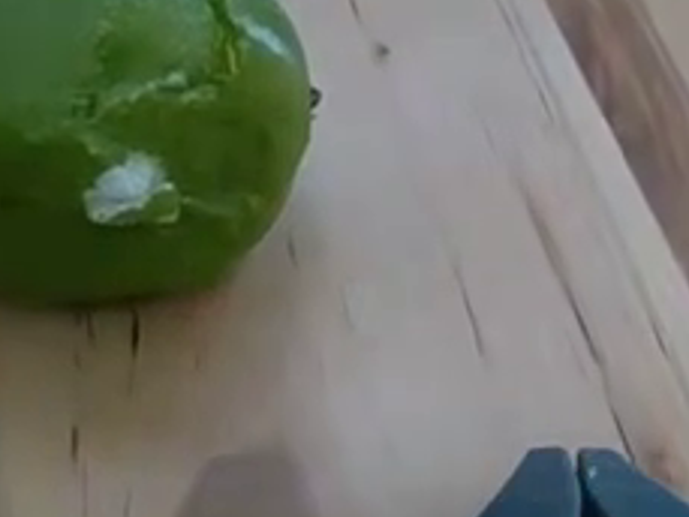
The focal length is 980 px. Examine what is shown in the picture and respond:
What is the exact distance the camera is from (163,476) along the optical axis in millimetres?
118

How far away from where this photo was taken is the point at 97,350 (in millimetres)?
129

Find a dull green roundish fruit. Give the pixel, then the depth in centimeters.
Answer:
[61,88], 10.9 centimeters

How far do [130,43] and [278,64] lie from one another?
1.7cm

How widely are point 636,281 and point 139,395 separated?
6.8 centimetres

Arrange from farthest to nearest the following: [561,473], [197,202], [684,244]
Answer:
[684,244], [197,202], [561,473]

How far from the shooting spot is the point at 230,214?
0.12m

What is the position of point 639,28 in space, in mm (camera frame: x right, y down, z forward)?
(51, -39, 165)

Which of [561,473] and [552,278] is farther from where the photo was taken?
[552,278]

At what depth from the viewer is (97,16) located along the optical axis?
11.2 cm

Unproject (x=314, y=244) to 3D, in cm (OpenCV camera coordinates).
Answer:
(-0.4, -0.2, 13.8)

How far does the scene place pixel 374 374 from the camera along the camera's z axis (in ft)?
0.41

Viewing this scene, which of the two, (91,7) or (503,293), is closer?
(91,7)

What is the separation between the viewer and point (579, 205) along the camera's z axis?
0.14 m

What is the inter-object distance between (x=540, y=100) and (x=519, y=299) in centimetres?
3.9

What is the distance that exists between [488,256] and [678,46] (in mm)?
58

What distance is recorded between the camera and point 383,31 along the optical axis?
0.539ft

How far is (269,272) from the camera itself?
0.444ft
